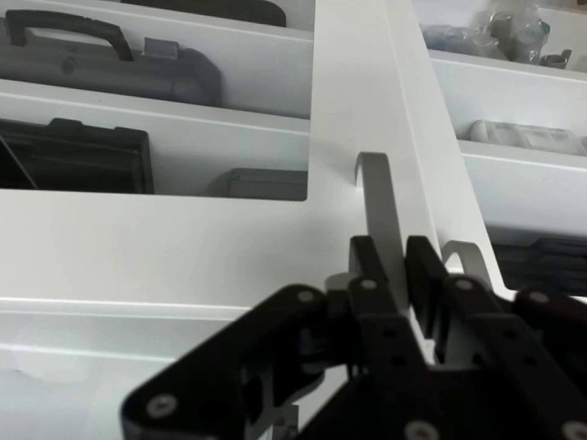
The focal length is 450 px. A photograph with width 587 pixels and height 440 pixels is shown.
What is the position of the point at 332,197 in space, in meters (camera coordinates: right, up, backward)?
(0.019, 0.011, -0.222)

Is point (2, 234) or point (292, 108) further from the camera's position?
point (292, 108)

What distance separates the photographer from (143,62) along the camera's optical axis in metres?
0.57

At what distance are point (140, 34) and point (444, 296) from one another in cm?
57.9

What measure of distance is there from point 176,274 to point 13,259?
2.63 inches

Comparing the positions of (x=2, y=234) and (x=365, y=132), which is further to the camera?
(x=365, y=132)

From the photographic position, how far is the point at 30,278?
184mm

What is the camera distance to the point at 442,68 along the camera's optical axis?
24.07 inches

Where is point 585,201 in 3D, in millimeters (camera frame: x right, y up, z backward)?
(328, 20, -493)

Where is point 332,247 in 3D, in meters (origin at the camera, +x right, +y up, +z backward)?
(0.018, -0.013, -0.201)

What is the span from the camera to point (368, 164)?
8.28 inches

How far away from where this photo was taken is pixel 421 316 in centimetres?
14.3

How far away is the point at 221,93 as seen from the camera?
0.64 metres

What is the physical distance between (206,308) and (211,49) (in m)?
0.51

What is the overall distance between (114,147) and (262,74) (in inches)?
10.46

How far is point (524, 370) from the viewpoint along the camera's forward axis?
8.5 cm

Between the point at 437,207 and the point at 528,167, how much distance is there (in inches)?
8.13

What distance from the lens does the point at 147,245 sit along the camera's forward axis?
0.20m

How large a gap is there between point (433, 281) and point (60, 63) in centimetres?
56.6

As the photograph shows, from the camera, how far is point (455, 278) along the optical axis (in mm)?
129

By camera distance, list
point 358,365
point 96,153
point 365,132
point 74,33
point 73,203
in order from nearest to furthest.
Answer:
1. point 358,365
2. point 73,203
3. point 365,132
4. point 96,153
5. point 74,33

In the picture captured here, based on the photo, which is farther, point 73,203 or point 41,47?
point 41,47

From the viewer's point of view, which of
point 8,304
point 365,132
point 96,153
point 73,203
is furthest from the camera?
point 96,153
